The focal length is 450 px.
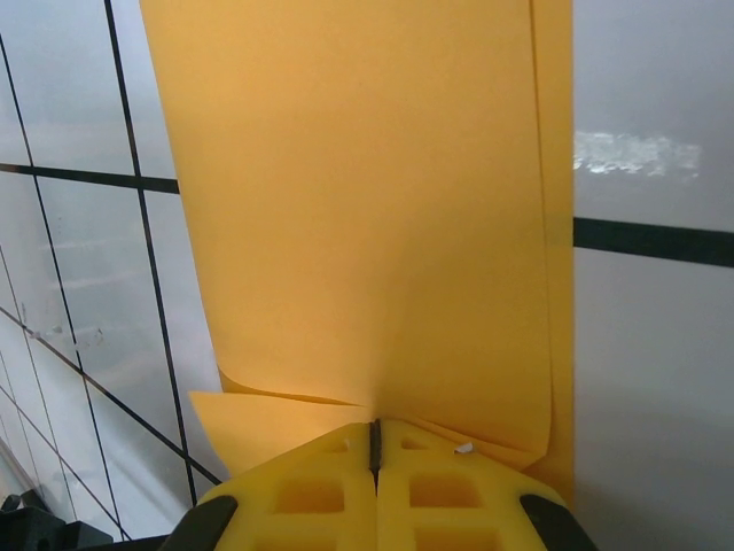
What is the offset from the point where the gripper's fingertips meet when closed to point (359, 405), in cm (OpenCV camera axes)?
(-0.4, -0.8, 0.4)

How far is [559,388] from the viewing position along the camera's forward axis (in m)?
0.07

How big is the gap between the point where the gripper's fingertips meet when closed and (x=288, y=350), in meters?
0.03

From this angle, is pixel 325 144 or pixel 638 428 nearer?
pixel 638 428

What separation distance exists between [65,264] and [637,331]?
8.71 inches

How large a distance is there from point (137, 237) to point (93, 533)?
0.11m

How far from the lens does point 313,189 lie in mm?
89

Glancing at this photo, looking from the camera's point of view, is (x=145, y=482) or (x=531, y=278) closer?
(x=531, y=278)

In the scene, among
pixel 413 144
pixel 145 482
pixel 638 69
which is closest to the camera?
pixel 638 69

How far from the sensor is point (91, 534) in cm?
16.5

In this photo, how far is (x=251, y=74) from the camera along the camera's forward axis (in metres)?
0.09

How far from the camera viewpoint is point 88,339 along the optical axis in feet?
0.68

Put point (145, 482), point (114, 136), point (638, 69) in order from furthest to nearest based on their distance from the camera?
1. point (145, 482)
2. point (114, 136)
3. point (638, 69)

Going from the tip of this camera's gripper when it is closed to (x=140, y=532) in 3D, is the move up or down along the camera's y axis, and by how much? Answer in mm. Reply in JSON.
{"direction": "down", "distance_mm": 97}

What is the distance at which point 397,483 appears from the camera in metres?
0.07

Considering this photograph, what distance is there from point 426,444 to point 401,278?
0.03 meters

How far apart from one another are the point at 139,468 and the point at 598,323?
8.52 inches

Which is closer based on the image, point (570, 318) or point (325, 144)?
point (570, 318)

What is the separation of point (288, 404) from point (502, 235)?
7.2 cm

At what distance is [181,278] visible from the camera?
0.440ft

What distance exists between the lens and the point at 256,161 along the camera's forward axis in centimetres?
9.8

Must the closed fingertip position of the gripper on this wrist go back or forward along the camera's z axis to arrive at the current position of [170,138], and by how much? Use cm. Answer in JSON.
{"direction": "forward", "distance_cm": 2.5}

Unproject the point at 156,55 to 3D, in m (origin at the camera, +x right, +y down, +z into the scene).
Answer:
(-0.052, -0.056, 0.112)

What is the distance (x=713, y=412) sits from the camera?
0.06m

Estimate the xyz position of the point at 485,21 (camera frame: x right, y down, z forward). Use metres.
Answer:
(0.016, -0.035, 0.060)

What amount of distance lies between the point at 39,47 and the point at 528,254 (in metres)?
0.18

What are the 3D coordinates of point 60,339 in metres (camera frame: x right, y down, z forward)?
(-0.162, 0.031, 0.238)
